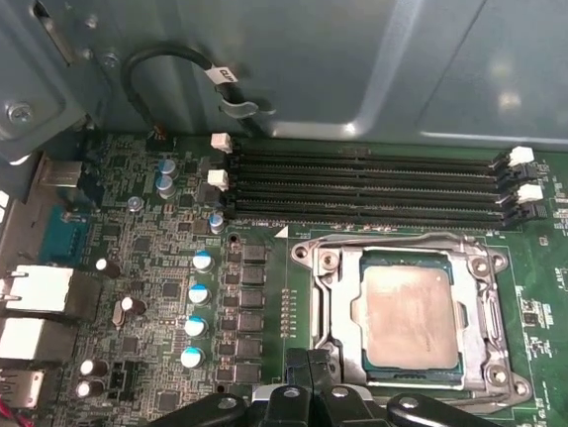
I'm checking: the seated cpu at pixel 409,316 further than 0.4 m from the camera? No.
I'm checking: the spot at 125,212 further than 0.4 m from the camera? No.
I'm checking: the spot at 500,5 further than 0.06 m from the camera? Yes.
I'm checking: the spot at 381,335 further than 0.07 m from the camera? Yes.
